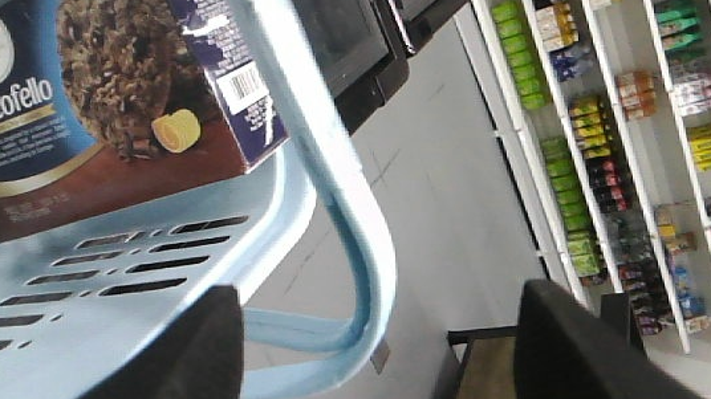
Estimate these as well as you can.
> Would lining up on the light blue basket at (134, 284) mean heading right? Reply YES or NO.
NO.
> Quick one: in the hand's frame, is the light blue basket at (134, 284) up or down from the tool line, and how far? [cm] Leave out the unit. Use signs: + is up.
-7.6
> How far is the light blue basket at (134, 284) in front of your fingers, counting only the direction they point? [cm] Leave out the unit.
13.6
